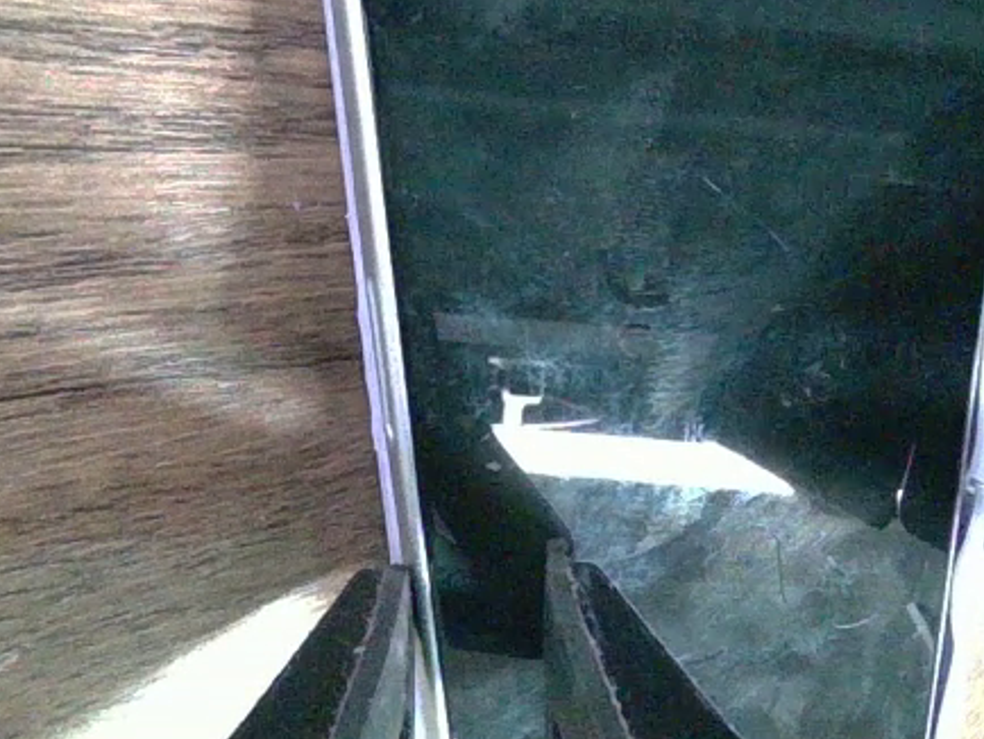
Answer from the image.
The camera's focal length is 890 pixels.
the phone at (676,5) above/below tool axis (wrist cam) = up by 0.060 meters
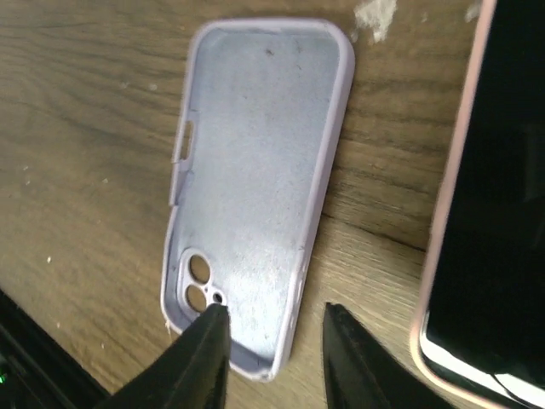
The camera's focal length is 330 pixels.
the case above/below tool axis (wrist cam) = up by 0.059 meters
